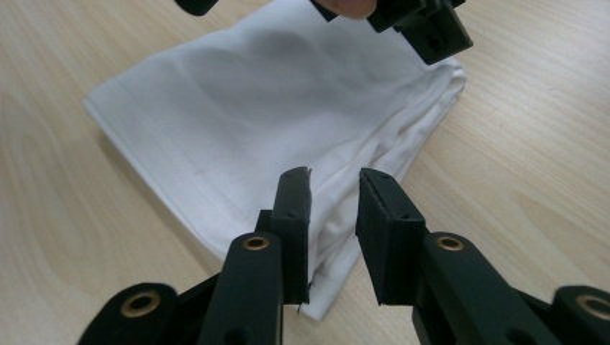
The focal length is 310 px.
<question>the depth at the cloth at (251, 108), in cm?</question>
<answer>Looks like 19.1 cm.</answer>
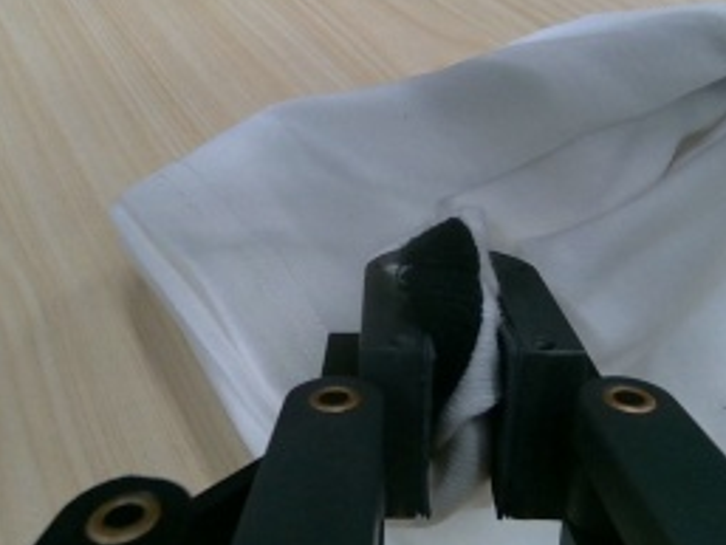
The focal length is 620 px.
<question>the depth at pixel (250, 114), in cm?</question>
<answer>Looks like 22.9 cm.</answer>
